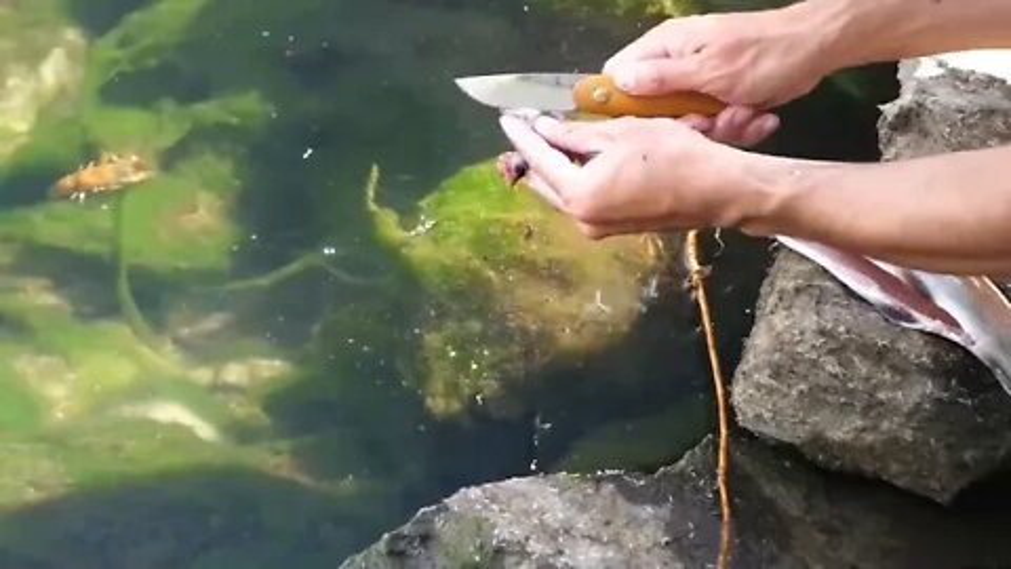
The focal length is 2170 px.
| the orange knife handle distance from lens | 1.6 metres |
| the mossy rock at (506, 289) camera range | 1.8 metres |
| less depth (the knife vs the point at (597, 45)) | The knife |
